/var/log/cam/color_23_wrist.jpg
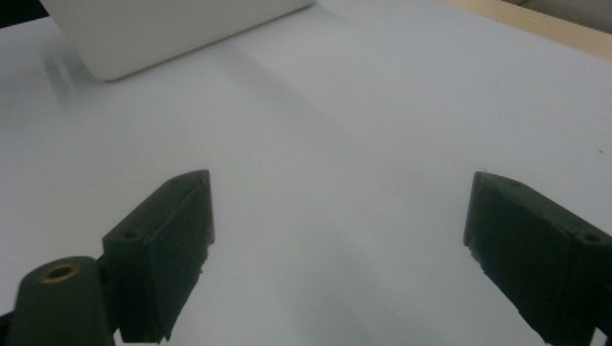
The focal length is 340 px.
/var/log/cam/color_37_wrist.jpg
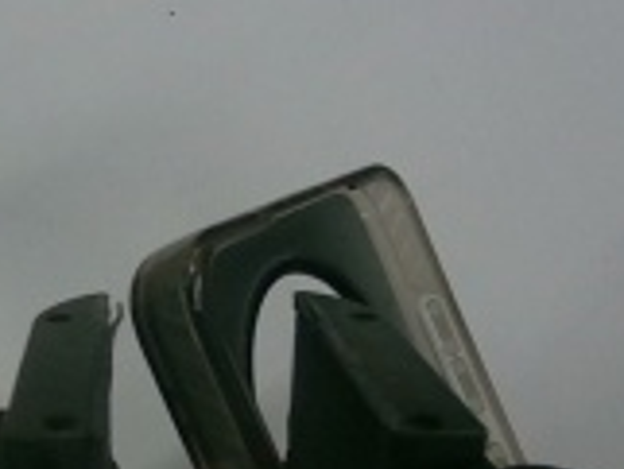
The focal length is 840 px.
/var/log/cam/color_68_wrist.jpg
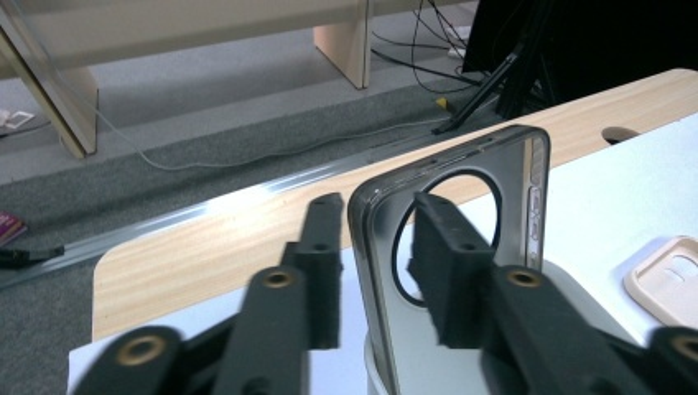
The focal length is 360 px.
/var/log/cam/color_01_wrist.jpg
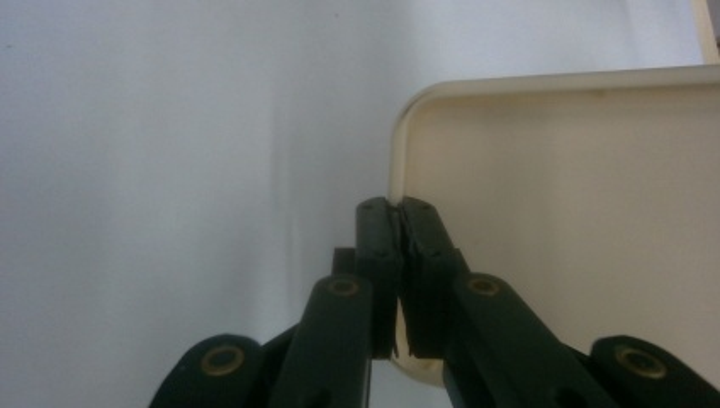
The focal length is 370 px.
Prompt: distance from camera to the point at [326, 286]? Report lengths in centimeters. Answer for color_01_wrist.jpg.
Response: 7.5 centimeters.

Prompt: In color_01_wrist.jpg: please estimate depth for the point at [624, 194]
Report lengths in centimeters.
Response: The point at [624, 194] sits about 12.2 centimeters away.

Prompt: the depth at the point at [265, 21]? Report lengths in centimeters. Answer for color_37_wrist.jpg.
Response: 28.8 centimeters or so.

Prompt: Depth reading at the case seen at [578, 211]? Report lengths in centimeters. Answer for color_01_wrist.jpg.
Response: It's 12.7 centimeters away.

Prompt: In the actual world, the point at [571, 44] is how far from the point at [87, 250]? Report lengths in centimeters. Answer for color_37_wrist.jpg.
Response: About 20.1 centimeters apart.

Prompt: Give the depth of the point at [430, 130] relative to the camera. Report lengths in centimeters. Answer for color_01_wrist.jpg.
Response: About 14.7 centimeters from the camera.

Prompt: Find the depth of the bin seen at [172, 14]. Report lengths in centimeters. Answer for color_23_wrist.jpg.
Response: 31.2 centimeters or so.

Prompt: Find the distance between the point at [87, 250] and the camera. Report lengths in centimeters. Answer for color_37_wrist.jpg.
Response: Looks like 23.1 centimeters.

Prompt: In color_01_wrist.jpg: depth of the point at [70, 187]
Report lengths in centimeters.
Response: Around 12.3 centimeters.

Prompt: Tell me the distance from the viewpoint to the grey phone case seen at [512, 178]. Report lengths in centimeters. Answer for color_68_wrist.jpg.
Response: Its depth is about 12.6 centimeters.

